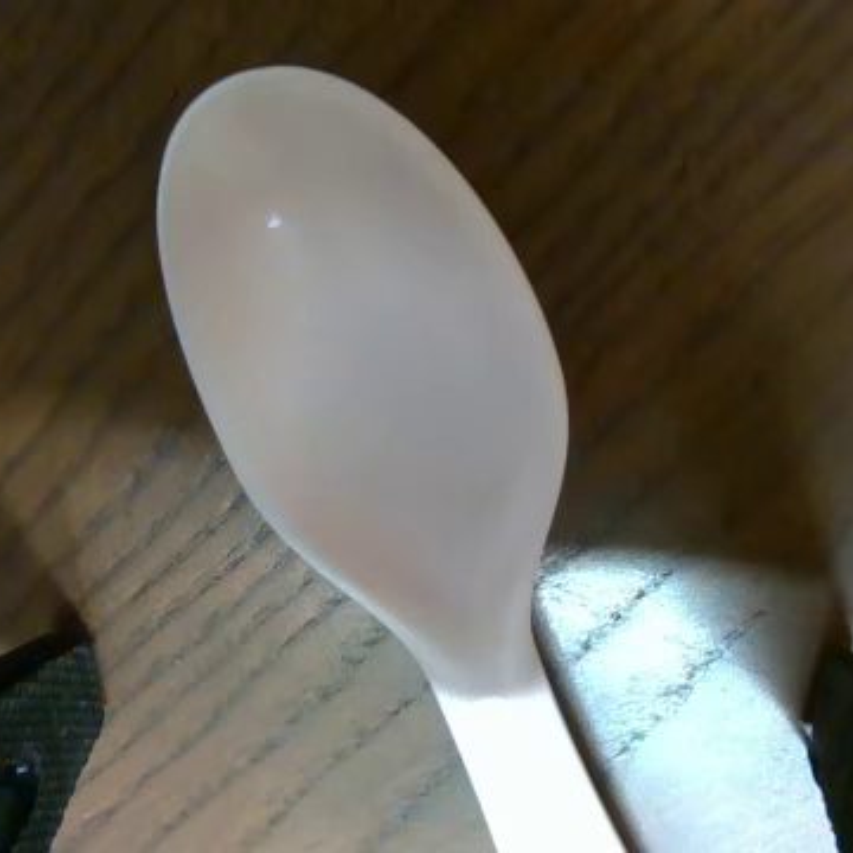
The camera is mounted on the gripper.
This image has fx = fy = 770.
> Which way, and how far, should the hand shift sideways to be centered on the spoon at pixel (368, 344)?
0.007m left
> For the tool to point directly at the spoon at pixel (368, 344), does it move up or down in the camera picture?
Up
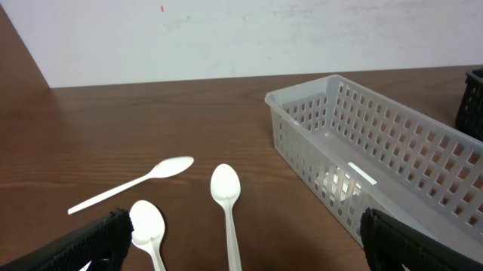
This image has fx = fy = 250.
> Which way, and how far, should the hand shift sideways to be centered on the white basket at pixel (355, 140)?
0.165m right
